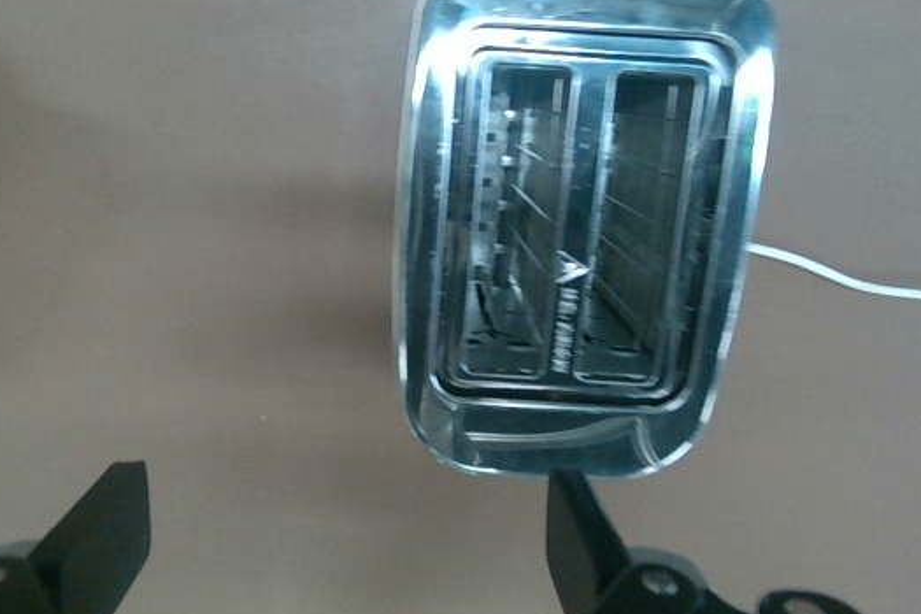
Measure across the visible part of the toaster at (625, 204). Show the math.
Physical size ≈ 15.9 cm
Opposite edges: (398, 185), (755, 216)
Size in the image = √((755 - 398)² + (216 - 185)²) = 358 px
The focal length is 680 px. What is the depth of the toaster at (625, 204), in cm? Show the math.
Distance = focal length · physical size / size in the image = 680 · 15.9 / 358 = 30.2 cm
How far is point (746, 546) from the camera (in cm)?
53.4
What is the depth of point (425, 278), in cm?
30.5
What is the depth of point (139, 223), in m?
0.49
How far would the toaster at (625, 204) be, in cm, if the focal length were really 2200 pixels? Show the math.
Distance = focal length · physical size / size in the image = 2200 · 15.9 / 358 = 97.7 cm
